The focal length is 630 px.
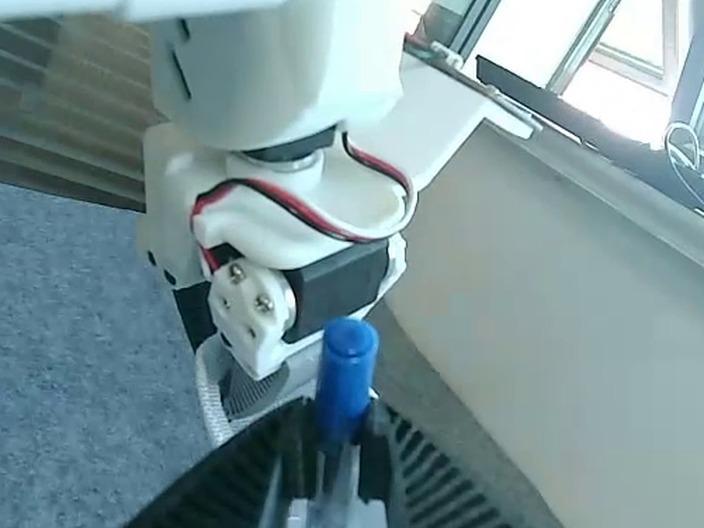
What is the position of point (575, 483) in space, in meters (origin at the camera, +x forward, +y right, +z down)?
(0.512, 0.185, 0.182)

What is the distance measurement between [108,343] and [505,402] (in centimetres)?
34.5

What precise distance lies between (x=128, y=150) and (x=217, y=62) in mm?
561

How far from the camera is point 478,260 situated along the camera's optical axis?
62.5cm

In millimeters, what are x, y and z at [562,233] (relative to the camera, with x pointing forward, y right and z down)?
(553, 185, -27)

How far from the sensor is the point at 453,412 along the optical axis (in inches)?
23.51

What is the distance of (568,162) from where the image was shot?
1.750 feet

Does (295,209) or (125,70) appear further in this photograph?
(125,70)

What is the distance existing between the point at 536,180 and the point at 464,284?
4.90 inches

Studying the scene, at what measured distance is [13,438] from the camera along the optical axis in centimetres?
34.1

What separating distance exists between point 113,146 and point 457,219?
353 mm

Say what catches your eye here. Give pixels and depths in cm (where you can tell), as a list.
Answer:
- pale wall (572, 322): 53.4 cm
- big window (699, 41)

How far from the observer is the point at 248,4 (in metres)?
0.113

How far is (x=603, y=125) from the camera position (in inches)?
19.71

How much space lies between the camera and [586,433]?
0.510m

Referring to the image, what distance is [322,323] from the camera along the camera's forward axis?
163 millimetres

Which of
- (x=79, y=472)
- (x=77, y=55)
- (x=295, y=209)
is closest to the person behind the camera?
(x=295, y=209)

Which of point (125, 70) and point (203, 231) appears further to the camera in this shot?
point (125, 70)
